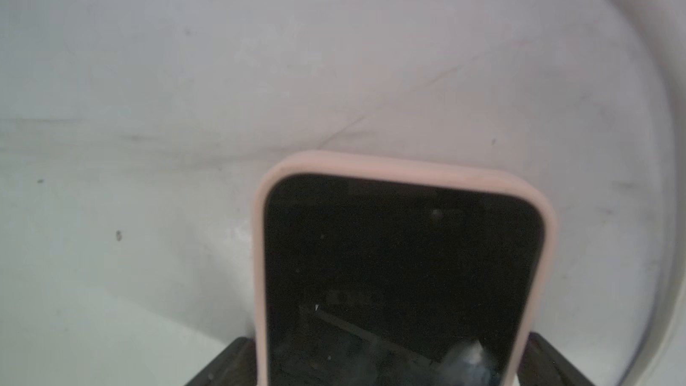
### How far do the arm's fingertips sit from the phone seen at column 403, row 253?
approx. 4.0 cm

